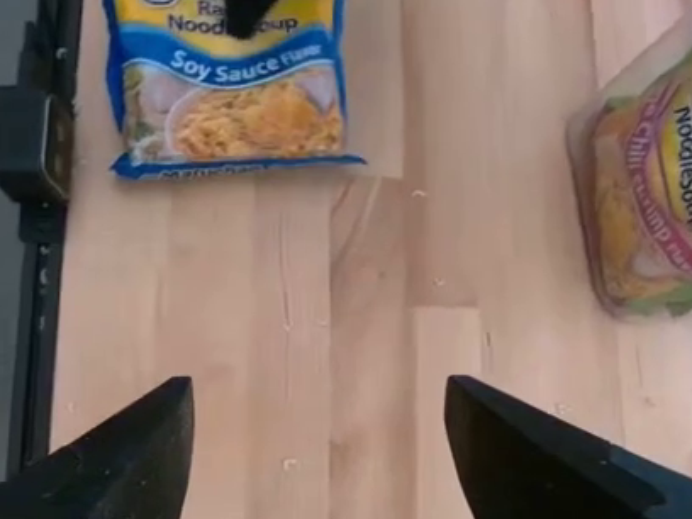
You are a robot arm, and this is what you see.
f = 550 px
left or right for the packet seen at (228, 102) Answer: Left
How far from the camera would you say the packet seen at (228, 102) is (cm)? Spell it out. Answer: Twenty-nine centimetres
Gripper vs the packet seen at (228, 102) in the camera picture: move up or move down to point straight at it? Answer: Up
